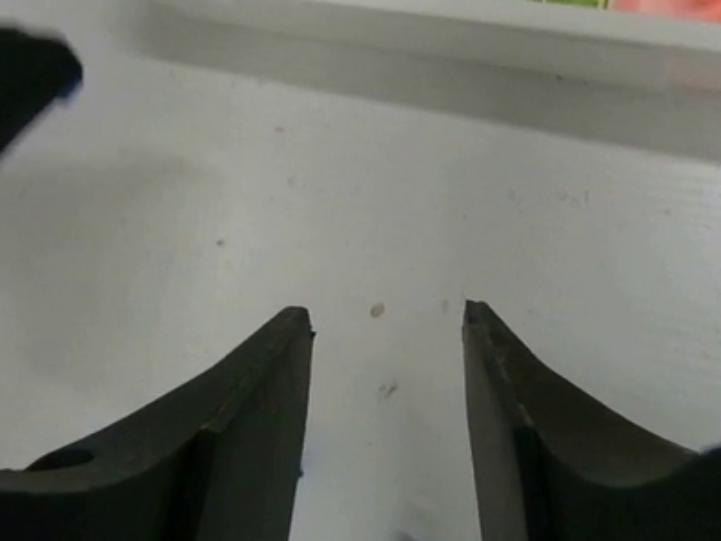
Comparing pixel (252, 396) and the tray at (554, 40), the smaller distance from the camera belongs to pixel (252, 396).
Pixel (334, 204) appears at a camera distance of twenty-six centimetres.
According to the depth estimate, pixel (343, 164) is twenty-six centimetres from the camera.
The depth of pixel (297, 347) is thirteen centimetres.
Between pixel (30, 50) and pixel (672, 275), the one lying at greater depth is pixel (672, 275).
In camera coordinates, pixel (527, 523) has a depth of seven centimetres.
